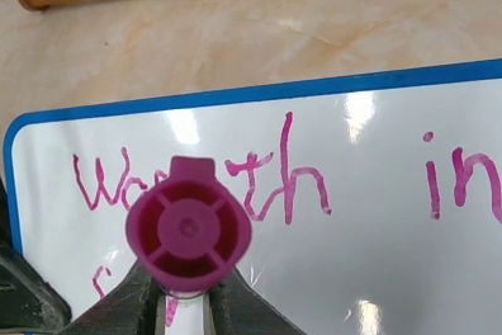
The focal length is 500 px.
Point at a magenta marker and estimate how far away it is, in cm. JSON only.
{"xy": [189, 229], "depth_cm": 7.6}
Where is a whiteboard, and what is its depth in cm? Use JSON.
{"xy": [425, 206], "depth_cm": 15.7}
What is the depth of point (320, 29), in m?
0.364
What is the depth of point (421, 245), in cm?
15.8
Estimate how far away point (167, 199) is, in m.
0.078
